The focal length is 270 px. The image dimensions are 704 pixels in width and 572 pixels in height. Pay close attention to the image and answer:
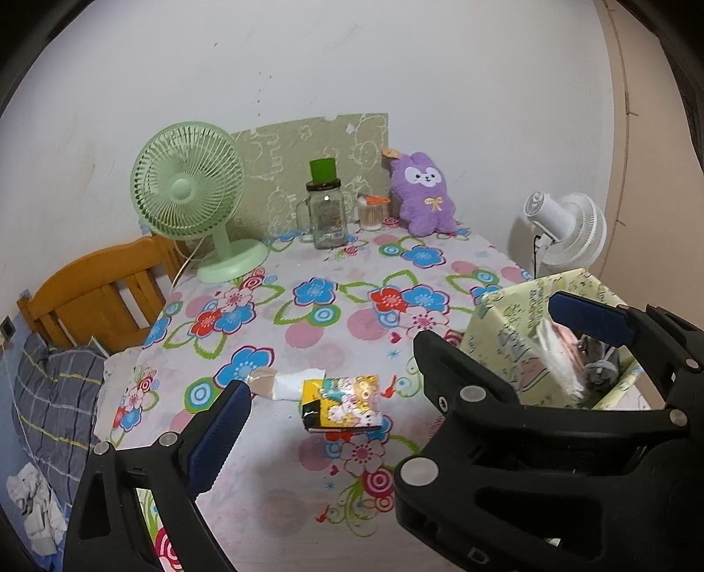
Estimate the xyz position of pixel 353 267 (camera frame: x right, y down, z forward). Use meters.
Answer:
(-0.004, -0.073, 0.492)

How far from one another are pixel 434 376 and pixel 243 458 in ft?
0.770

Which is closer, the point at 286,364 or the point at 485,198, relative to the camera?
the point at 286,364

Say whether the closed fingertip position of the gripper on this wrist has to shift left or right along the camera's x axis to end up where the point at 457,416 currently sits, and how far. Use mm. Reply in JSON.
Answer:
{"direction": "right", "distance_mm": 25}

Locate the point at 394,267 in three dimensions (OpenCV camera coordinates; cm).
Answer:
(7.0, -7.2, 48.3)

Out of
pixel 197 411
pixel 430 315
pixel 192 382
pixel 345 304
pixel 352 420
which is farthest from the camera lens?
pixel 345 304

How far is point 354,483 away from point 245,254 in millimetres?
489

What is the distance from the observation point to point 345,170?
0.605m

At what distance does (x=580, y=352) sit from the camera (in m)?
0.216

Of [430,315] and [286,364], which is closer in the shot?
[286,364]

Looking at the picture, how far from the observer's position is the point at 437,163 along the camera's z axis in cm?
63.2

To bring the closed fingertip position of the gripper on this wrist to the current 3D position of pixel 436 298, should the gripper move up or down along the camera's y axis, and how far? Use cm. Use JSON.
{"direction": "up", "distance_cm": 4.8}

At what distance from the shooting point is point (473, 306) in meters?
0.376

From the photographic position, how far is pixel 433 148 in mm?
604

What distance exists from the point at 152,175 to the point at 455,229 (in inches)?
24.80

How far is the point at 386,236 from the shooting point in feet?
1.934

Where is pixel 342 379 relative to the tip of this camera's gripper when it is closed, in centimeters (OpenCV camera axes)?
(-1.2, 3.4, 11.9)

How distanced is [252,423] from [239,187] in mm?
372

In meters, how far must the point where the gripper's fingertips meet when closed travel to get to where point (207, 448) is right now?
0.078

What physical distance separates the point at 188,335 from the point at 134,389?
0.130m

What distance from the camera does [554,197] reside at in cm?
75.0

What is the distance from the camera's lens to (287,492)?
0.197 metres

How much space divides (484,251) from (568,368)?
14.18 inches

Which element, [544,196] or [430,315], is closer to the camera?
[430,315]

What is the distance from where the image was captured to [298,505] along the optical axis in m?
0.186

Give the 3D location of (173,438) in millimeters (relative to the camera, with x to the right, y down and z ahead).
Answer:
(-60, 43, 67)

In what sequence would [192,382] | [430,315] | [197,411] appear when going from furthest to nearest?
[430,315] > [192,382] > [197,411]
